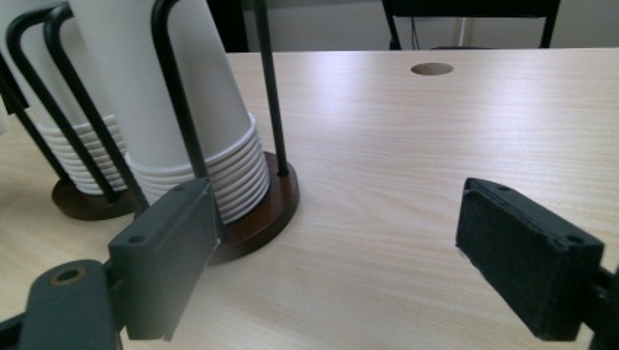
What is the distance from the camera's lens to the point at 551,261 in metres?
0.065

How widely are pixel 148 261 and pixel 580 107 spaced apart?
340 mm

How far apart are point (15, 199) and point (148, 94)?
21.7 cm

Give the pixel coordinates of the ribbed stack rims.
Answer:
(219, 181)

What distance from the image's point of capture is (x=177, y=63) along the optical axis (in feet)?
0.461

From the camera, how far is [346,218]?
19.3cm

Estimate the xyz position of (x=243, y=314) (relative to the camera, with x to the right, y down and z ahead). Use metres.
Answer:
(-0.031, 0.066, 0.148)

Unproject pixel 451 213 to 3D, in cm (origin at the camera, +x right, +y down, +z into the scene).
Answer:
(8.3, 2.3, 18.5)

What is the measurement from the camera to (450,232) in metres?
0.173

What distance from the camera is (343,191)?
21.4cm

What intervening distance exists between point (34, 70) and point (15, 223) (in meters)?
0.131

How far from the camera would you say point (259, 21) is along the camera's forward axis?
0.553 ft

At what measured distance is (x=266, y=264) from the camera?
171mm

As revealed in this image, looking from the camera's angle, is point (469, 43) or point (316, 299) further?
point (469, 43)

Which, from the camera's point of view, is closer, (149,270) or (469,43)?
(149,270)

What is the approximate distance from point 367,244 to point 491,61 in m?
0.334

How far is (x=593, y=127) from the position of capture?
0.239m

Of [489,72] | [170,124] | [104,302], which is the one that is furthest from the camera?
[489,72]
